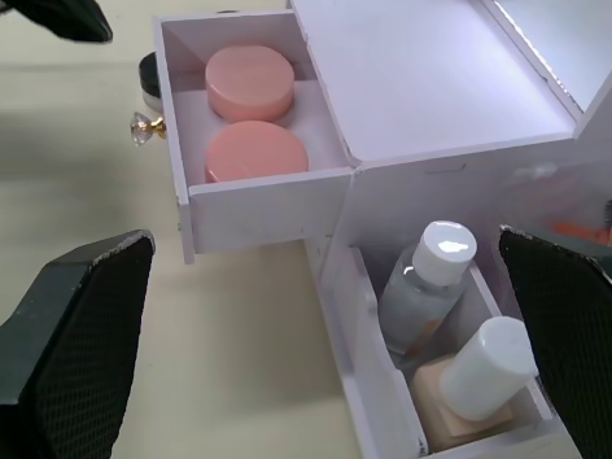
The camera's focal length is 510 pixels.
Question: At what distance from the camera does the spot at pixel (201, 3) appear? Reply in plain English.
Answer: The camera sees the spot at pixel (201, 3) at a depth of 50.3 centimeters.

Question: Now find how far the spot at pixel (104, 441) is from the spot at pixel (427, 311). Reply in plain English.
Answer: The segment joining the spot at pixel (427, 311) and the spot at pixel (104, 441) has a length of 17.8 centimeters.

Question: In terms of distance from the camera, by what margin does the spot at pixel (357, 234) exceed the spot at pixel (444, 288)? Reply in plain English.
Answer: The camera's distance to the spot at pixel (357, 234) is greater than its distance to the spot at pixel (444, 288) by 4.1 centimeters.

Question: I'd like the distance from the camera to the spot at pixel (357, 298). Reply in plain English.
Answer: Along the camera's viewing axis, the spot at pixel (357, 298) is 26.1 centimeters out.

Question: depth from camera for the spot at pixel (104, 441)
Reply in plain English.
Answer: Relative to the camera, the spot at pixel (104, 441) sits at a depth of 7.4 centimeters.

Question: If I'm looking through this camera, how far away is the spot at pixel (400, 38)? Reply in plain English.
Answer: From the look of it, the spot at pixel (400, 38) is 29.7 centimeters from the camera.

